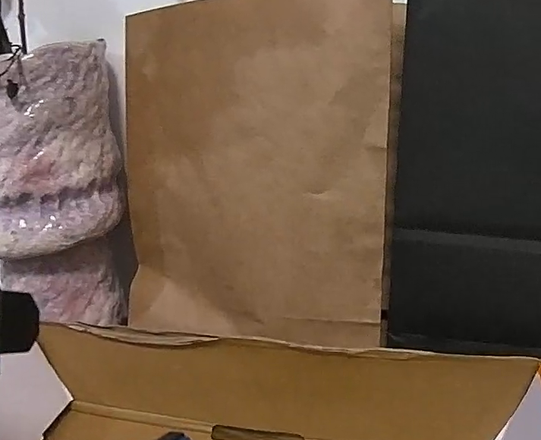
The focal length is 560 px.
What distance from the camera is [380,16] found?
32.7 cm

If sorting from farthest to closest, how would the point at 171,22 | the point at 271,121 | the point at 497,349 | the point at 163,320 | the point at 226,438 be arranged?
the point at 163,320 → the point at 171,22 → the point at 271,121 → the point at 226,438 → the point at 497,349

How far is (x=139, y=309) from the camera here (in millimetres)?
430

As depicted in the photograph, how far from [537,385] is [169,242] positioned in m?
0.270

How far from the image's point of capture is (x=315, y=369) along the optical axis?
0.296 metres

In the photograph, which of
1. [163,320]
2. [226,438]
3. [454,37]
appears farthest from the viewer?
[163,320]

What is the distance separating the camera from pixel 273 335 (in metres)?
0.368

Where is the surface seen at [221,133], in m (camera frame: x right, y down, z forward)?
(-0.033, -0.057, 0.369)

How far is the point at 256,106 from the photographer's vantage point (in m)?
0.355

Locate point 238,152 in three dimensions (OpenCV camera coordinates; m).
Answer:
(-0.021, -0.044, 0.364)

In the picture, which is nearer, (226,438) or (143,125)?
(226,438)

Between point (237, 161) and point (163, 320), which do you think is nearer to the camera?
point (237, 161)

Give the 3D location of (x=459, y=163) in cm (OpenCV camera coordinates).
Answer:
(9.6, -3.1, 27.9)

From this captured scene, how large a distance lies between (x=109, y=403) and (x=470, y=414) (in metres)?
0.227

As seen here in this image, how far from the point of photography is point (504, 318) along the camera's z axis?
28.8 centimetres

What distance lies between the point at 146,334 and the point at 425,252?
167 millimetres

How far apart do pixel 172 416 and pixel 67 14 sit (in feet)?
1.131

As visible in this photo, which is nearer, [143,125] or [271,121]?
[271,121]

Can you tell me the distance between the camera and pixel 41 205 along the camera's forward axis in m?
0.377

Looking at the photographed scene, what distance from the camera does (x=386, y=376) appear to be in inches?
11.25

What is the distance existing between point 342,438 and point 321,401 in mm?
28

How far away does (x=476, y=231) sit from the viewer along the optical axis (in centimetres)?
28.4

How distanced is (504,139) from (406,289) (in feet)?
0.322
